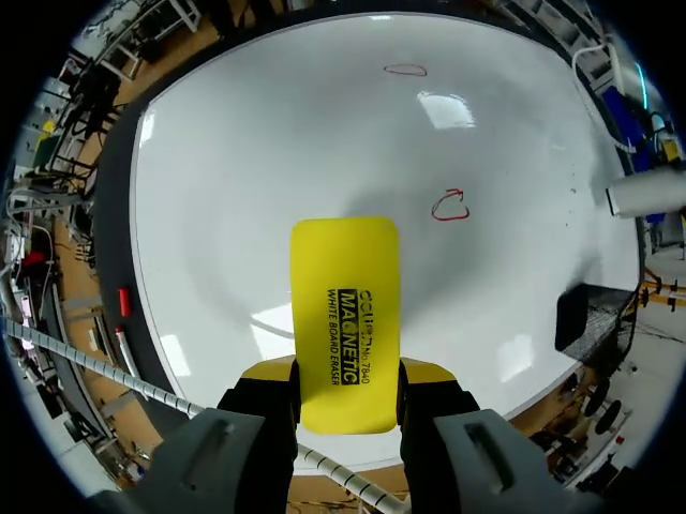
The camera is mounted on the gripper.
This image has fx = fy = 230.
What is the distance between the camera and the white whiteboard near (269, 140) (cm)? 18.2
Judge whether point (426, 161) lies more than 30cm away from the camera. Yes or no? no
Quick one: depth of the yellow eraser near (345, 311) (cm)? 8.8
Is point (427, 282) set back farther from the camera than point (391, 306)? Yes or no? yes
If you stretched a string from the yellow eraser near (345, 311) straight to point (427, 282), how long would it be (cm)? 11.3
